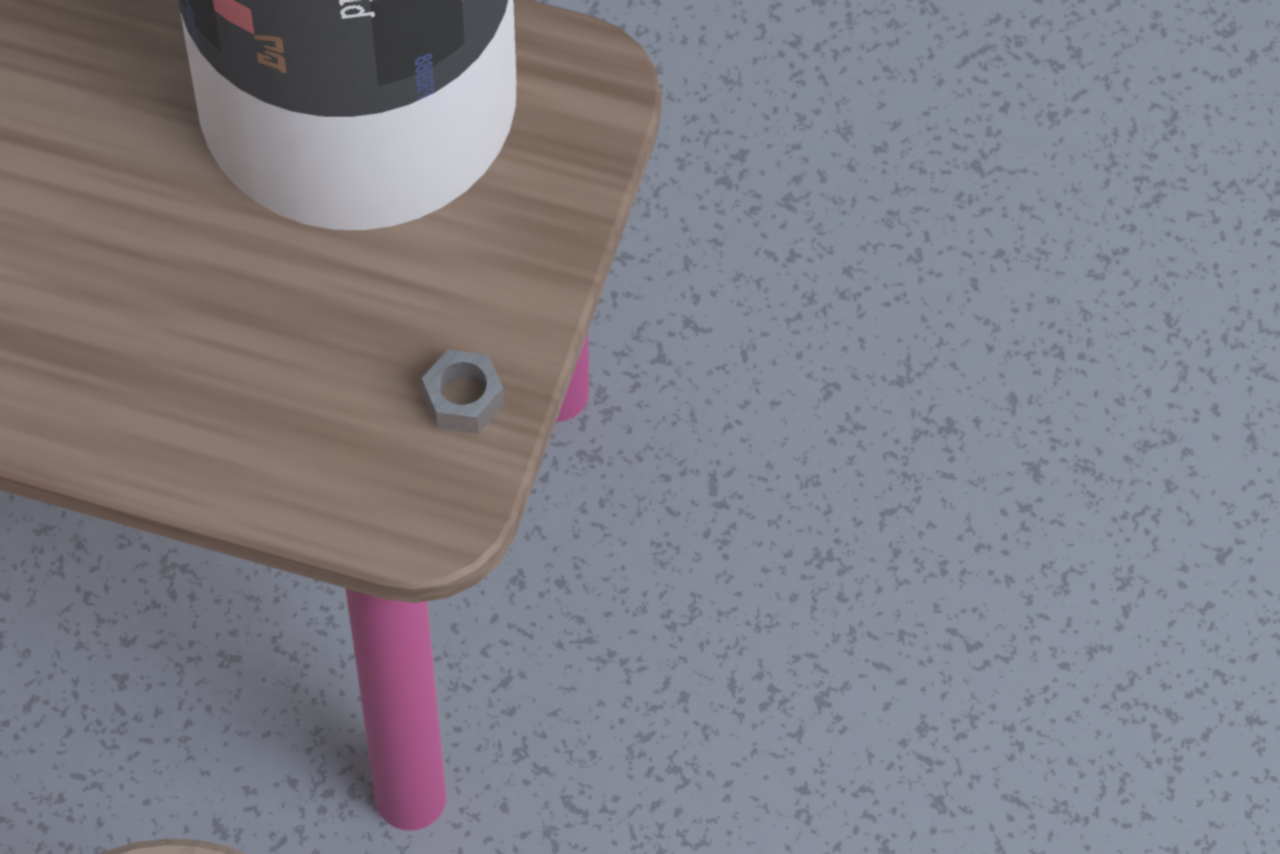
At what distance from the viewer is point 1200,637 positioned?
2.766 feet

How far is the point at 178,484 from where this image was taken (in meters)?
0.706

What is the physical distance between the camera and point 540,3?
0.753 meters

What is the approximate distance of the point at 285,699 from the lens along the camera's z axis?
0.835m

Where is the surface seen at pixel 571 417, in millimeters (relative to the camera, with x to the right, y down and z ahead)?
(-15, -2, 865)

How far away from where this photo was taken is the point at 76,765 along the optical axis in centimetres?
82.8

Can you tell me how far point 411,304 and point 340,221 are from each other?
0.82 inches

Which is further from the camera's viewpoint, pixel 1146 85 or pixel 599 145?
pixel 1146 85

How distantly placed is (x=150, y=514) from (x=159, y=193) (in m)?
0.066

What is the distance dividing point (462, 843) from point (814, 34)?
0.213m

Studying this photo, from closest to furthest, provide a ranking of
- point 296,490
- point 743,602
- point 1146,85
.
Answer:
point 296,490 → point 743,602 → point 1146,85

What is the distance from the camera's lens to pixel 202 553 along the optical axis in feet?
2.790

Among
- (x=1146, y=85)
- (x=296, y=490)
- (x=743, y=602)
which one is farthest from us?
(x=1146, y=85)

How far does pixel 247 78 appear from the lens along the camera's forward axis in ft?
2.268

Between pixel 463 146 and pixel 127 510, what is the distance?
0.295ft

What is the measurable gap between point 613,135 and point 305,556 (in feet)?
0.337

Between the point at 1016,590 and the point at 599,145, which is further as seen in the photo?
the point at 1016,590

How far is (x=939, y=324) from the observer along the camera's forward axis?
0.877m

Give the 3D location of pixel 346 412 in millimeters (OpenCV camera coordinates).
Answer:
(-53, -3, 713)

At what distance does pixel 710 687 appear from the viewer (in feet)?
2.746

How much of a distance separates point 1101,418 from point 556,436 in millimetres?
120

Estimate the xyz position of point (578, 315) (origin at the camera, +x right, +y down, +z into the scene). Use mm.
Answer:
(-11, -20, 722)
